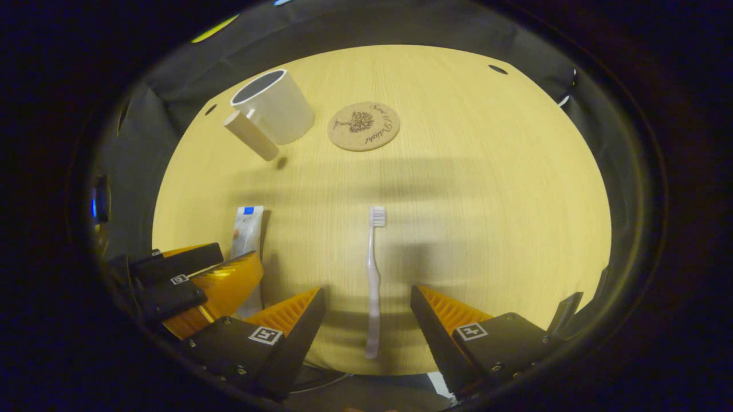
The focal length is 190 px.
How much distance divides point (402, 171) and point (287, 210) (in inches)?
5.12

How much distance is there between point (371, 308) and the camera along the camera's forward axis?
0.14 meters

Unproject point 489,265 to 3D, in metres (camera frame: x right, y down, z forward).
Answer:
(0.120, 0.060, 0.143)

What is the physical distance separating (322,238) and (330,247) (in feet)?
0.04

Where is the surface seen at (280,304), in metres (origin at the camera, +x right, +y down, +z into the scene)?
(-0.064, 0.077, 0.108)

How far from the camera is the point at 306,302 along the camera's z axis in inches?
4.68

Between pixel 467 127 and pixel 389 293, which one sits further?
pixel 467 127

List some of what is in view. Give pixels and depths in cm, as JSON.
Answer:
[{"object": "coaster", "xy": [363, 126], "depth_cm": 20.0}, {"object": "cup", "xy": [275, 109], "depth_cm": 15.0}, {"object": "pale toothbrush", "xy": [373, 274], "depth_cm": 15.1}, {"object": "toothpaste tube", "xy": [247, 229], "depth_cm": 15.8}]

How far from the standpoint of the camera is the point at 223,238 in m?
0.19

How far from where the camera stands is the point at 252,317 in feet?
0.27

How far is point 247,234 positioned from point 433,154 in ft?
0.71

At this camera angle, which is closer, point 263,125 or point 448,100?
point 263,125

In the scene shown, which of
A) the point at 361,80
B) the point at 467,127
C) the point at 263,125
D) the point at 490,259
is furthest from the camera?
the point at 361,80

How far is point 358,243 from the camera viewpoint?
166 millimetres

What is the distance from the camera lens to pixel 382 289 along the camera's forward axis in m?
0.15

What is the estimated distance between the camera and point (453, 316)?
8.9cm

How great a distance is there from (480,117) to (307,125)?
24.1cm

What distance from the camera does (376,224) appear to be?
0.17 m
